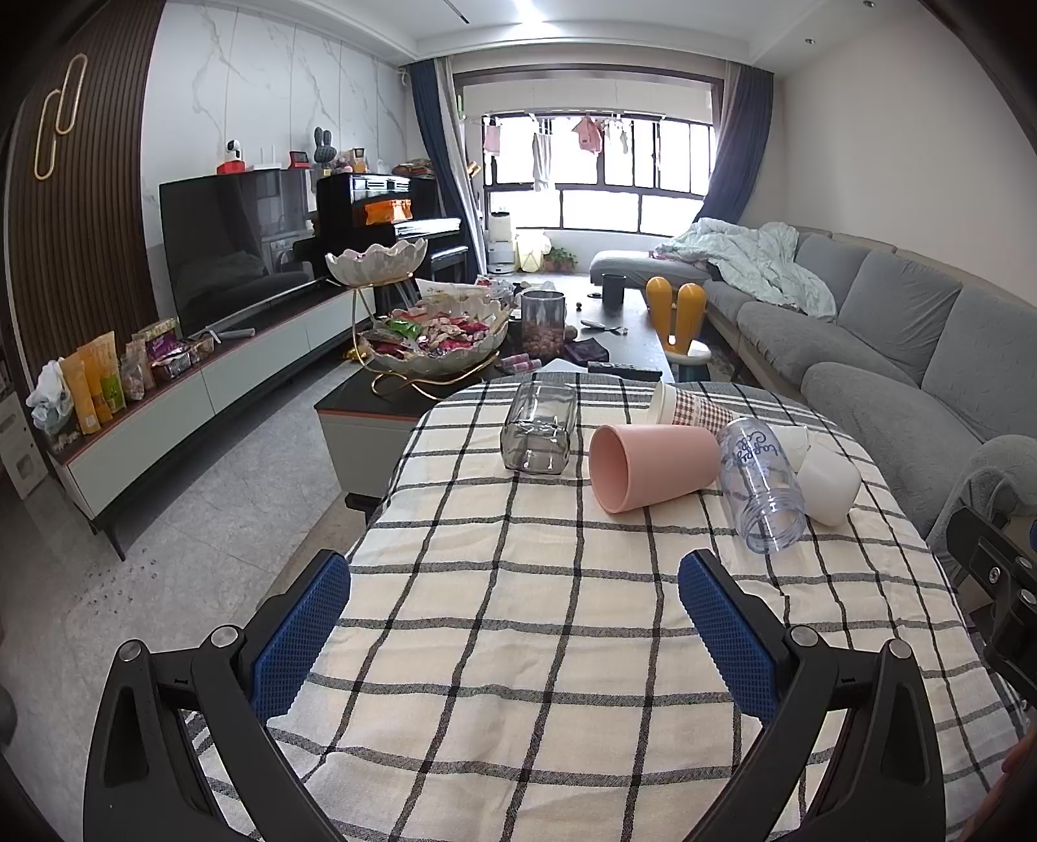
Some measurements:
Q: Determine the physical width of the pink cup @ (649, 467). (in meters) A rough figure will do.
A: About 0.06 meters across.
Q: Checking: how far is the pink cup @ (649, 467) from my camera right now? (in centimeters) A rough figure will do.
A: Its depth is about 30 centimeters.
